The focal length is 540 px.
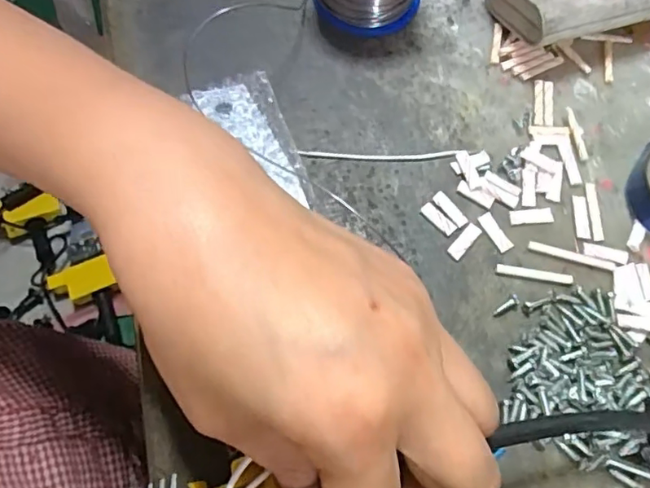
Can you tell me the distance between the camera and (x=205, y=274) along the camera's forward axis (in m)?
0.142

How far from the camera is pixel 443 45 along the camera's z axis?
12.02 inches

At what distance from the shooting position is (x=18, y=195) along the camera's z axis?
106.3cm

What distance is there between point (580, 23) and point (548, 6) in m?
0.021

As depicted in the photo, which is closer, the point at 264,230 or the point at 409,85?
the point at 264,230

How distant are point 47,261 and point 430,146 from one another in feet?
3.286

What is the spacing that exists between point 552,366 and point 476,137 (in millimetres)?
122

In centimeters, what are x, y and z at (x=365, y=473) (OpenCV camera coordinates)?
(1.1, 5.6, 14.1)

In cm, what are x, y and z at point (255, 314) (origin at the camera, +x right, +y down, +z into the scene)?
(-1.7, 1.7, 14.0)

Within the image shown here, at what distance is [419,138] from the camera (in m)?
0.281

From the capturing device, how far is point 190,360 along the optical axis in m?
0.145

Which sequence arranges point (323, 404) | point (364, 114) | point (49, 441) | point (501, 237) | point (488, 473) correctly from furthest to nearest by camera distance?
point (49, 441), point (364, 114), point (501, 237), point (488, 473), point (323, 404)

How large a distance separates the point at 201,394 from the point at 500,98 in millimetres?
230

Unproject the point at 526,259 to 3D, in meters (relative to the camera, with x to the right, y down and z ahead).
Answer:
(0.099, 0.007, 0.258)

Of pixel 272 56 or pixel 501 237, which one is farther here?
pixel 272 56

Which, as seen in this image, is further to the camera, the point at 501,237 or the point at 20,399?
the point at 20,399

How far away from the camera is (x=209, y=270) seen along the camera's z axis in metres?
0.143

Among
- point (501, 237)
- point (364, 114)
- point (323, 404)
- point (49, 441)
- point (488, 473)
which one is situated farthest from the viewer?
point (49, 441)

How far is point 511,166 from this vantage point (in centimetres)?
27.4

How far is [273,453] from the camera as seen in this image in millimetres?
168

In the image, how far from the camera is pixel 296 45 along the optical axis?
30.7 centimetres

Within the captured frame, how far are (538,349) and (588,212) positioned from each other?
0.258ft

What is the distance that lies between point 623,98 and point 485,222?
0.121 metres
